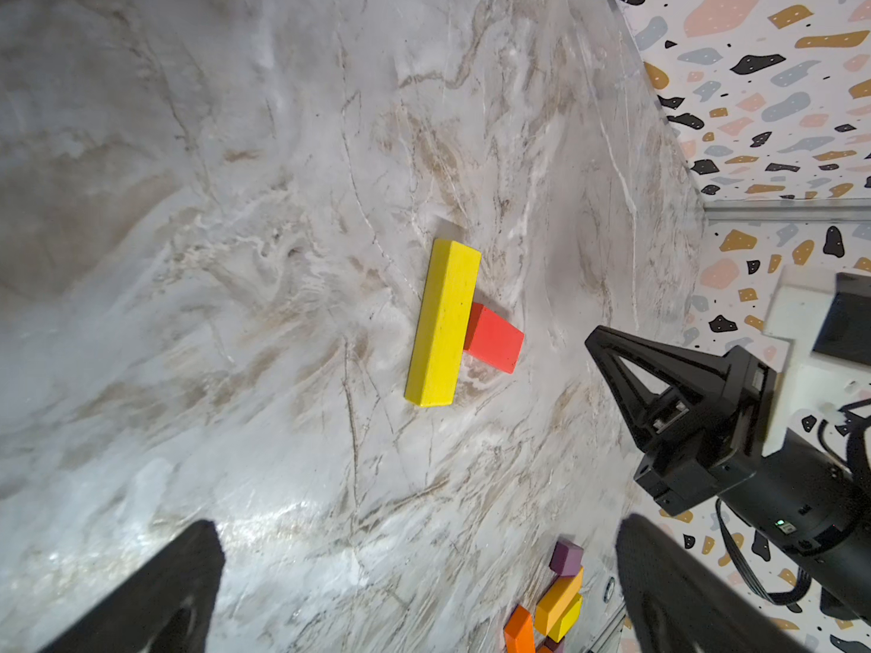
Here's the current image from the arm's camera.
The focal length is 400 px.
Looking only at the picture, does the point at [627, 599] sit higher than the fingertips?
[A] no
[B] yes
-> [A]
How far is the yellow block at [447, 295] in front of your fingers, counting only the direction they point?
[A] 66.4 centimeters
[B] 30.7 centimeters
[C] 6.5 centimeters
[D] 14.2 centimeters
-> [D]
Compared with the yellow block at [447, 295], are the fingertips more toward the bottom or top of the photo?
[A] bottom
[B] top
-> [A]
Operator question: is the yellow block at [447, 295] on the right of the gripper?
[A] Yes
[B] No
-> [A]
